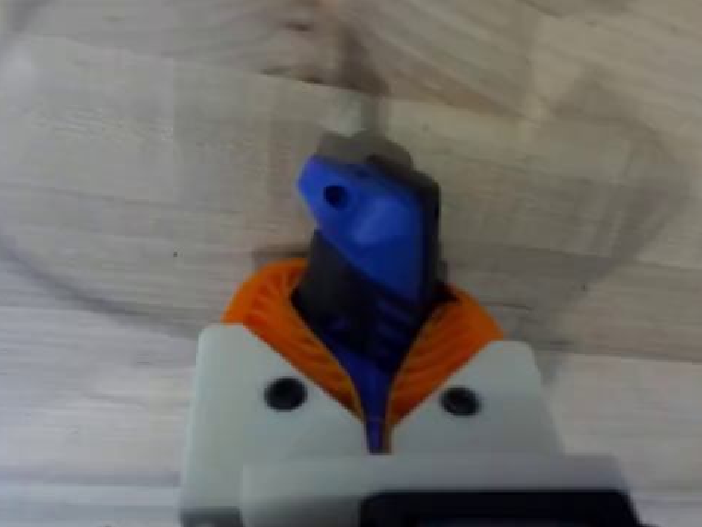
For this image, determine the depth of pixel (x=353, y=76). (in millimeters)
Maybe 165 mm.

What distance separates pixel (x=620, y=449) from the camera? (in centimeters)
It's 26.2 cm away.

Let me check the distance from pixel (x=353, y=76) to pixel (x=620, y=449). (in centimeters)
Roughly 22.1 cm.

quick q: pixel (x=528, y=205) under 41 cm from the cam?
yes

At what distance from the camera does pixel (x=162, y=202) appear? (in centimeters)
Maybe 17.8 cm.

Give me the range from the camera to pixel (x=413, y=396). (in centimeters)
Roughly 15.5 cm.

